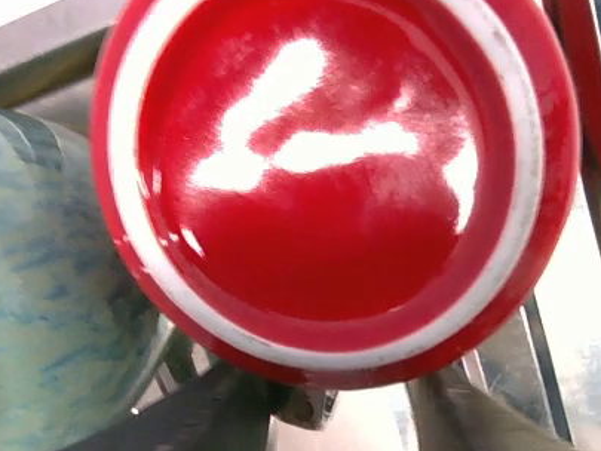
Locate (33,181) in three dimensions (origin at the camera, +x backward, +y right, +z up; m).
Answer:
(-0.131, -0.056, 0.009)

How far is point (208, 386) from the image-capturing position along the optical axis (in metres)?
0.11

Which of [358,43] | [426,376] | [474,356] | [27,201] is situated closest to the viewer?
[358,43]

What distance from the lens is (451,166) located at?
84mm

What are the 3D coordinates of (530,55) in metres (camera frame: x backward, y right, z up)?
(-0.079, 0.031, 0.023)

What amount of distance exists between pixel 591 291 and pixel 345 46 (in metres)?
0.12

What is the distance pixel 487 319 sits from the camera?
0.09m

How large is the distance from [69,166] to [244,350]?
74 mm

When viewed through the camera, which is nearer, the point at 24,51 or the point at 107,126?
the point at 107,126

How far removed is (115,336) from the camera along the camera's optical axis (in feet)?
0.46

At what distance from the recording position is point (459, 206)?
8.5 centimetres

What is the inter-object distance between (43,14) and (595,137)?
0.536 ft

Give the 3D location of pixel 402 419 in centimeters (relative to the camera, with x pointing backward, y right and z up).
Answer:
(-19.4, 3.5, -6.7)

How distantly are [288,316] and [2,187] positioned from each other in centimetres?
7.2

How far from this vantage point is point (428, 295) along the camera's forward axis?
8.6 centimetres

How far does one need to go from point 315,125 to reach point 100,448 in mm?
55

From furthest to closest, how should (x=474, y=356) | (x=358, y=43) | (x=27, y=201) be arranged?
1. (x=474, y=356)
2. (x=27, y=201)
3. (x=358, y=43)

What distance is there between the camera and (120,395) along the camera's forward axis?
0.477ft

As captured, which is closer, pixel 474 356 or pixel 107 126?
pixel 107 126

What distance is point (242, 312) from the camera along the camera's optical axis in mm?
90

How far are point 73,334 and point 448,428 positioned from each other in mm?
85

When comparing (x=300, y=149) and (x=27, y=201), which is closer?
(x=300, y=149)

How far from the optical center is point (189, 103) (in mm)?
90
